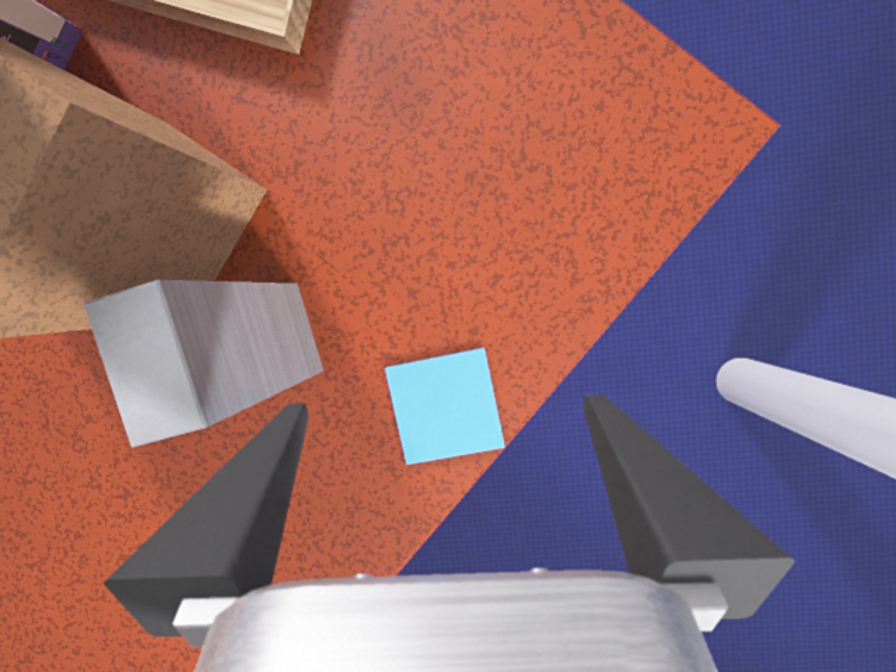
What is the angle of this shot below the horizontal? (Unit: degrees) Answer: 82 degrees.
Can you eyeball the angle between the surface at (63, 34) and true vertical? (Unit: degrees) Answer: 29 degrees.
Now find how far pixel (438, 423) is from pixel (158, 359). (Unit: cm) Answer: 13.9 centimeters.
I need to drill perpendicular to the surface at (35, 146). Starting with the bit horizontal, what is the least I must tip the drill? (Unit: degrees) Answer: 90 degrees.
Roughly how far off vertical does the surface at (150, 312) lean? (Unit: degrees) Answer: 90 degrees.
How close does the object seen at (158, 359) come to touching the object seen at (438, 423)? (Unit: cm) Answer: 3.4 centimeters.
